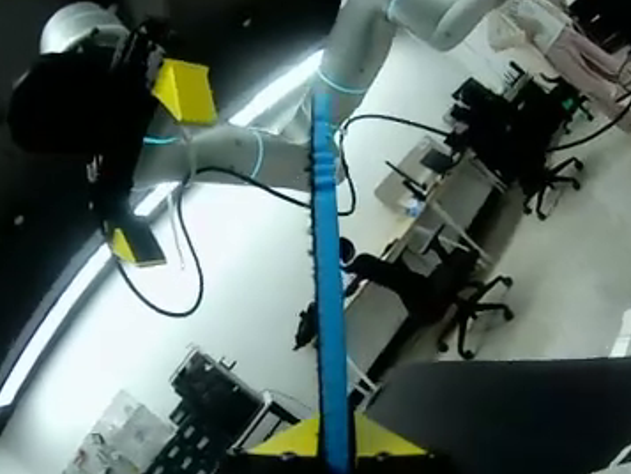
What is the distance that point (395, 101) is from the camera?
150.32 inches

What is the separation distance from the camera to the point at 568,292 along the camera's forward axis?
63.49 inches

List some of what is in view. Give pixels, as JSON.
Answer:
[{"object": "insole", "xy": [327, 294]}]

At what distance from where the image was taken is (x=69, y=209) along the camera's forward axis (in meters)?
2.811

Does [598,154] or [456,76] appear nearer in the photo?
[598,154]

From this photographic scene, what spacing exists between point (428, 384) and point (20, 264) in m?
3.512

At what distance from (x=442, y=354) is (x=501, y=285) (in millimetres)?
643

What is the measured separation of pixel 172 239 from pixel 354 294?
1632 mm

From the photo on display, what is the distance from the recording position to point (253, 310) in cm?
300.8

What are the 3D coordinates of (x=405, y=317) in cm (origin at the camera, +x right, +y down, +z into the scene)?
(82.4, 72.5, 327.9)

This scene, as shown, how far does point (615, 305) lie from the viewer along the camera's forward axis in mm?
1208

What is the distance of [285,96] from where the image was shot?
352.6 centimetres

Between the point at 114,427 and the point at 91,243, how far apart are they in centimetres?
155.1

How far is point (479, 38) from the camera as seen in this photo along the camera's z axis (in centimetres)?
421.5

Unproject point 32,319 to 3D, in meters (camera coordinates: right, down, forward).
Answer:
(-2.300, 0.571, 2.319)

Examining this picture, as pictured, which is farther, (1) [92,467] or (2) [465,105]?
(1) [92,467]

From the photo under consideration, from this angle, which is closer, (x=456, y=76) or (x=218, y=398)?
(x=218, y=398)

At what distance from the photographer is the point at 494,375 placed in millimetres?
507
